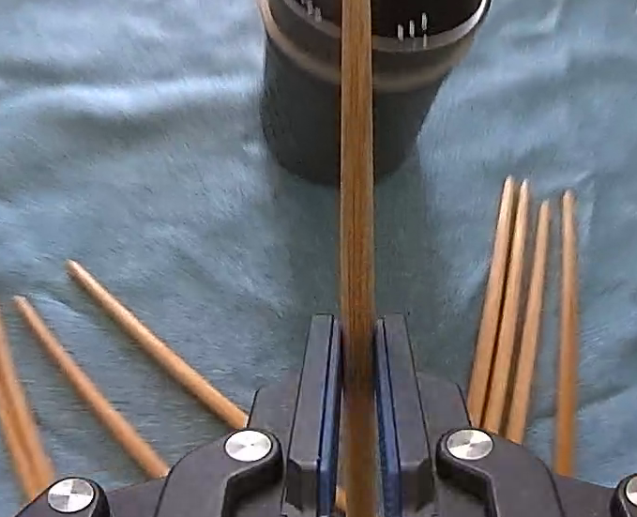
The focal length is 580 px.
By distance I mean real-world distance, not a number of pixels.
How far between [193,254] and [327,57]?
10.5 cm

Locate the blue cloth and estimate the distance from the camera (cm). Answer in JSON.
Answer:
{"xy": [63, 83], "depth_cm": 26.7}

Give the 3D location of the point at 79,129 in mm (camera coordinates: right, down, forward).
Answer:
(-117, -59, 258)

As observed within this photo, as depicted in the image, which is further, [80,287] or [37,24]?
[37,24]

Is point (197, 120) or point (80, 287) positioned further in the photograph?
point (197, 120)

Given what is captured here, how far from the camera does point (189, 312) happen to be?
0.232 meters

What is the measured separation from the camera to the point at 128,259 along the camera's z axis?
0.237 m

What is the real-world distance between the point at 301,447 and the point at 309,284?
15.9 centimetres

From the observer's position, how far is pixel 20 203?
0.240m

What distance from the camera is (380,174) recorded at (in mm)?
257

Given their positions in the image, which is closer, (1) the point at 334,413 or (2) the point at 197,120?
(1) the point at 334,413

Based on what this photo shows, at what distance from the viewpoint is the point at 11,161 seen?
247mm

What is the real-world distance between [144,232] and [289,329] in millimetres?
75

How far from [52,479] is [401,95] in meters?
0.196

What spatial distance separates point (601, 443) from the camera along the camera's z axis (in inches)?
8.80

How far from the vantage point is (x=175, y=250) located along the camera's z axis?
241mm

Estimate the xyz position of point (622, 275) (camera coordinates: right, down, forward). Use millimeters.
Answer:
(148, 12, 256)

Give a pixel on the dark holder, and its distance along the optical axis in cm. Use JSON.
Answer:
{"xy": [410, 97], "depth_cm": 19.8}

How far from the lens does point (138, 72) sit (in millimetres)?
274
